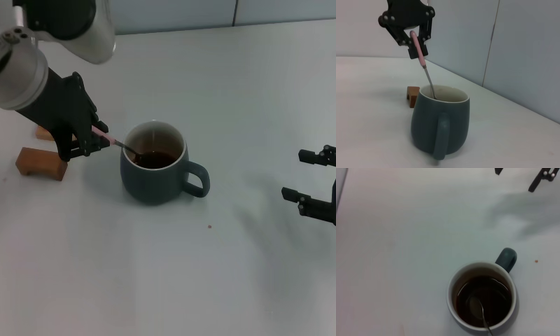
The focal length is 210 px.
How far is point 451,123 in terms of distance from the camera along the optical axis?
301 millimetres

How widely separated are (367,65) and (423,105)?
20.33 inches

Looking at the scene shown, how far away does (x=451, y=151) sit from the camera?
323mm

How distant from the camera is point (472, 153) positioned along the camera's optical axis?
34.4 centimetres

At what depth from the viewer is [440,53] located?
36.13 inches

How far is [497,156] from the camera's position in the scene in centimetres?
34.6

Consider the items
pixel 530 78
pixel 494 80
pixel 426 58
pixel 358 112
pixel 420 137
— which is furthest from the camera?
pixel 426 58

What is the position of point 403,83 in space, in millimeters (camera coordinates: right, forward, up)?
(-139, 630, 4)

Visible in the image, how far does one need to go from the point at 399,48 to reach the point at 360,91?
0.466 meters

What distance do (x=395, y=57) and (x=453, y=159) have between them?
28.15 inches

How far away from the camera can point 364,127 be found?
1.203 ft

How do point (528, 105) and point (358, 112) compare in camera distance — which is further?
point (528, 105)

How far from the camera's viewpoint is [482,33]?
2.338 feet

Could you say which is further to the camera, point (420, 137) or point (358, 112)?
point (358, 112)

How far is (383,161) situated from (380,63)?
57.5cm

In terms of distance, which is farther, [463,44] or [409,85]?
[463,44]

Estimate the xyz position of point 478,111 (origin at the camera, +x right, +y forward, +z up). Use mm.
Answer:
(68, 513, -66)

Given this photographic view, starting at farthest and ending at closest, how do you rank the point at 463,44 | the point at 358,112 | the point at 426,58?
1. the point at 426,58
2. the point at 463,44
3. the point at 358,112

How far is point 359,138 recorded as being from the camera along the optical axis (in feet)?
1.098

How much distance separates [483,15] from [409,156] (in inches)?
21.18

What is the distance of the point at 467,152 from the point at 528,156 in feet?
0.352

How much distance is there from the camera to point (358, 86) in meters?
0.546

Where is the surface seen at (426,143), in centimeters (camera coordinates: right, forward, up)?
(-3.5, 31.1, -8.6)
